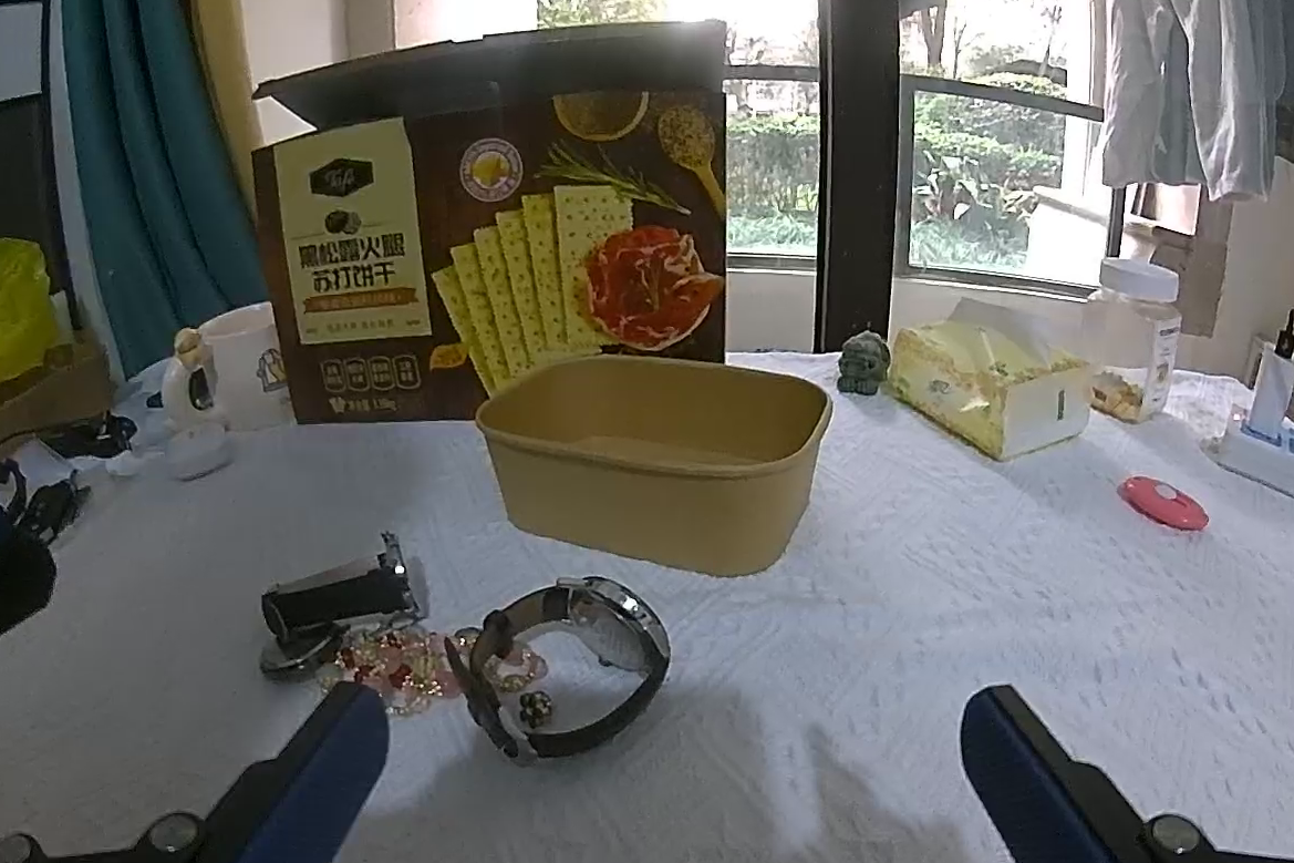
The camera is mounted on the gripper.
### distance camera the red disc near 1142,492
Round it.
The range from the camera to the red disc near 1142,492 is 13 inches.

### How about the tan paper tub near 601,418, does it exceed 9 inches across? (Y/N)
N

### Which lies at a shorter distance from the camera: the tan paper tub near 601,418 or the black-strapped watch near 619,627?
Weighing the tan paper tub near 601,418 against the black-strapped watch near 619,627 for camera distance, the nearer is the black-strapped watch.

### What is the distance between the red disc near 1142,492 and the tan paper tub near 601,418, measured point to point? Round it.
The direct distance between the red disc near 1142,492 and the tan paper tub near 601,418 works out to 13 inches.

